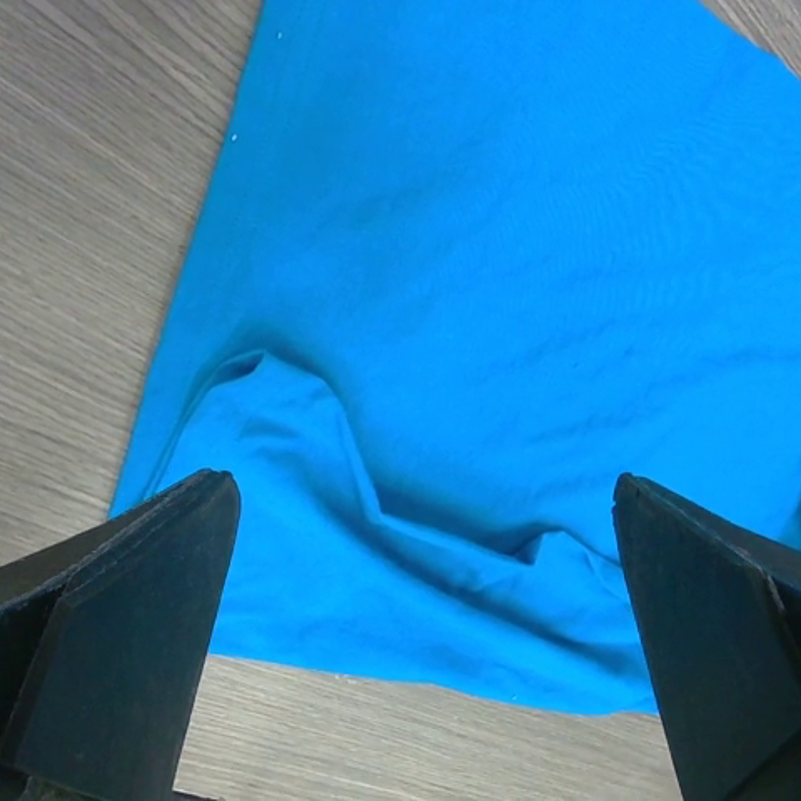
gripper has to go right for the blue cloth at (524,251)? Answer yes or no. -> yes
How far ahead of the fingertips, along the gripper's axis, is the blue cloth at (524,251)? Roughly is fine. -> 137mm
